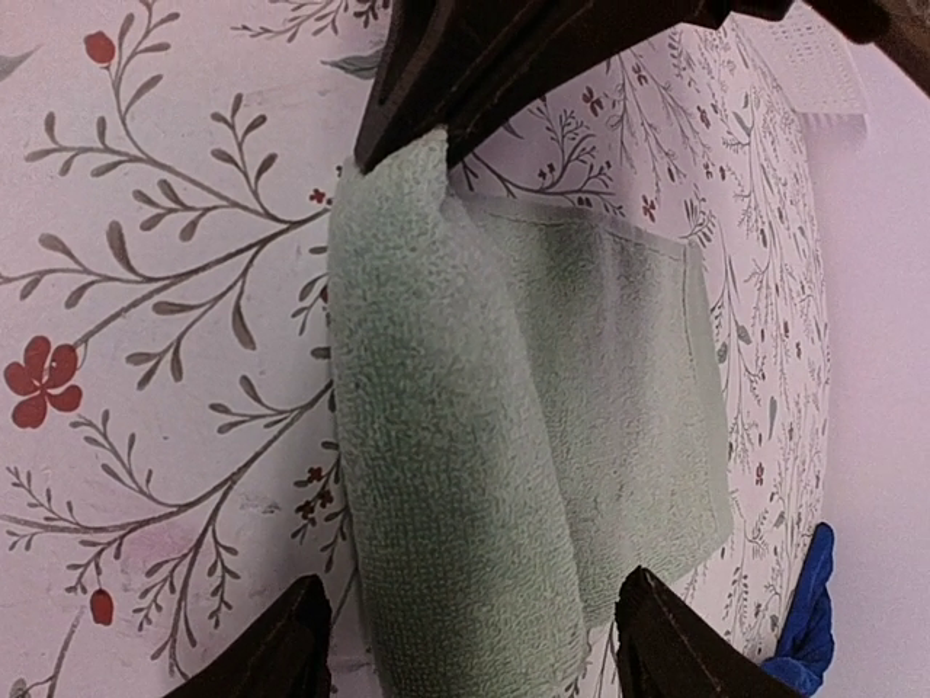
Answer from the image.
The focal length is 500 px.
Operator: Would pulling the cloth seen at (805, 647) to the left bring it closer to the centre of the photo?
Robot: yes
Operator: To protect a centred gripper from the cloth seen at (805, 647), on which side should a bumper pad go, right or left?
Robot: right
